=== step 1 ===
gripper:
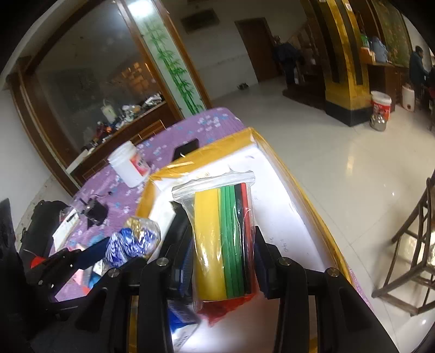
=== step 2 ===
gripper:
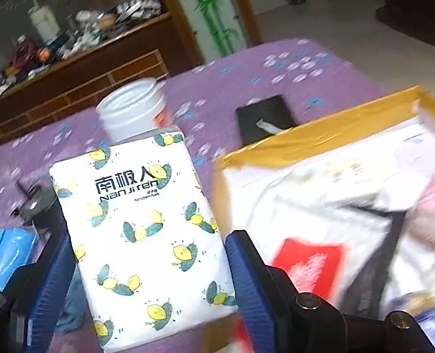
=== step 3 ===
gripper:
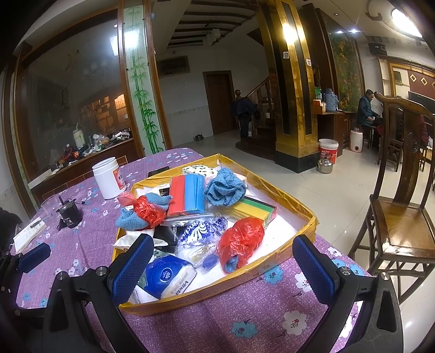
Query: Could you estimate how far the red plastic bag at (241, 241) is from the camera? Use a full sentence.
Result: Measured from the camera, the red plastic bag at (241, 241) is 0.162 m away.
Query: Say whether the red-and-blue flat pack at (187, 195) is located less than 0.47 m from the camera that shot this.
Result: Yes
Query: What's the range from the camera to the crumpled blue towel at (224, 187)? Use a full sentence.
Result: The camera is separated from the crumpled blue towel at (224, 187) by 0.215 m.
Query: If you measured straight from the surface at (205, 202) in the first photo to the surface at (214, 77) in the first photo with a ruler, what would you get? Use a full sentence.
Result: Measured in 3D, the distance from the surface at (205, 202) in the first photo to the surface at (214, 77) in the first photo is 4.554 m.
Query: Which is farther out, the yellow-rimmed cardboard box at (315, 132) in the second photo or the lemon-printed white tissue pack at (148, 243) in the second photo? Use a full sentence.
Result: In terms of distance to the camera, between the yellow-rimmed cardboard box at (315, 132) in the second photo and the lemon-printed white tissue pack at (148, 243) in the second photo the larger belongs to the yellow-rimmed cardboard box.
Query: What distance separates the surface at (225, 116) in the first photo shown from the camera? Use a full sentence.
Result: The camera sees the surface at (225, 116) in the first photo shown at a depth of 0.524 m.
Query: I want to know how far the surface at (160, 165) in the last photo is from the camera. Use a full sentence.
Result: Along the camera's viewing axis, the surface at (160, 165) in the last photo is 0.614 m out.
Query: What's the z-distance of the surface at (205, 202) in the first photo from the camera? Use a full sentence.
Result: Along the camera's viewing axis, the surface at (205, 202) in the first photo is 0.116 m out.
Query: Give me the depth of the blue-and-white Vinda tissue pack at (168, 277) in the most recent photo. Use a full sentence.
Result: The camera sees the blue-and-white Vinda tissue pack at (168, 277) in the most recent photo at a depth of 0.146 m.
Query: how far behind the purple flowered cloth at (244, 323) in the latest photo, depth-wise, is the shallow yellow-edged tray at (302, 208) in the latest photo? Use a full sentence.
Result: Along the optical axis, the shallow yellow-edged tray at (302, 208) in the latest photo is offset behind the purple flowered cloth at (244, 323) in the latest photo by 0.062 m.
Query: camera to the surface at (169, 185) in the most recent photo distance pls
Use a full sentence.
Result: From the lens, the surface at (169, 185) in the most recent photo is about 0.337 m away.
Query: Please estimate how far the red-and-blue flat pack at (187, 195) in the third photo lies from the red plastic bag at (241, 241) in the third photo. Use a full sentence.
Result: The red-and-blue flat pack at (187, 195) in the third photo and the red plastic bag at (241, 241) in the third photo are 0.102 m apart.
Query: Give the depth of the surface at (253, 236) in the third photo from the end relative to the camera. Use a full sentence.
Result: Relative to the camera, the surface at (253, 236) in the third photo from the end sits at a depth of 0.104 m.
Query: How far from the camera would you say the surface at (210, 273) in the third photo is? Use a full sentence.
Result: By my estimate, the surface at (210, 273) in the third photo is 0.168 m from the camera.
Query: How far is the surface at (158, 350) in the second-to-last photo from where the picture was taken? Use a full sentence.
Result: Measured from the camera, the surface at (158, 350) in the second-to-last photo is 0.225 m away.
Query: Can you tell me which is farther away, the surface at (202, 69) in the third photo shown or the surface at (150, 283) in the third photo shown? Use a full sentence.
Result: Out of the surface at (202, 69) in the third photo shown and the surface at (150, 283) in the third photo shown, the one further from the camera is the surface at (202, 69) in the third photo shown.
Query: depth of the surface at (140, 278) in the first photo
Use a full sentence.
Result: The surface at (140, 278) in the first photo lies at roughly 0.065 m from the camera.
